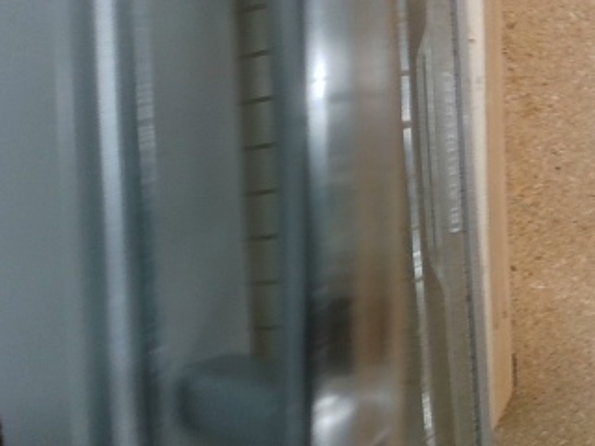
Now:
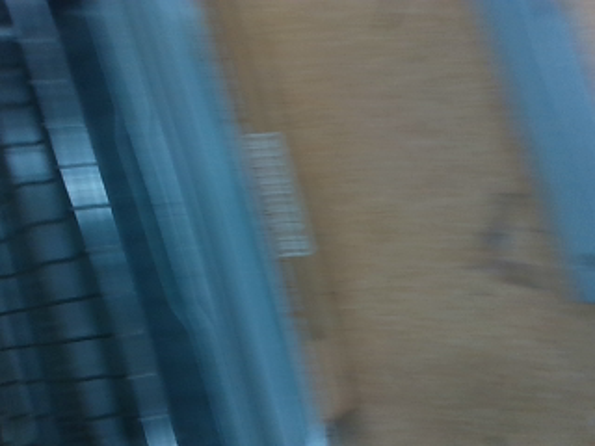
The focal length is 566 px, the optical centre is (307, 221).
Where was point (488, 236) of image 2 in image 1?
out of view
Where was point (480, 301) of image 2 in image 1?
out of view
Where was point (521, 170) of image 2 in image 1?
out of view
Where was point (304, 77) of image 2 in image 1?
[552, 29]
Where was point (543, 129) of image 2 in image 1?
out of view
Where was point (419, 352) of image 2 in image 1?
out of view
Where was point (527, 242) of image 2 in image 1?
out of view
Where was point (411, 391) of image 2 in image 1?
out of view
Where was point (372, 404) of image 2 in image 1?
[562, 395]
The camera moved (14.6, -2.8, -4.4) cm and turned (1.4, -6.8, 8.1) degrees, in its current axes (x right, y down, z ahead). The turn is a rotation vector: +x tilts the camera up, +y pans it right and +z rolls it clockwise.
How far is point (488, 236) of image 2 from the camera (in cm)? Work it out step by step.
Match in image 1: out of view, so can't triangulate
Depth ~ 27.9 cm
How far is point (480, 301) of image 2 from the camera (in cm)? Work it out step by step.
Match in image 1: out of view, so can't triangulate
Depth ~ 28.6 cm
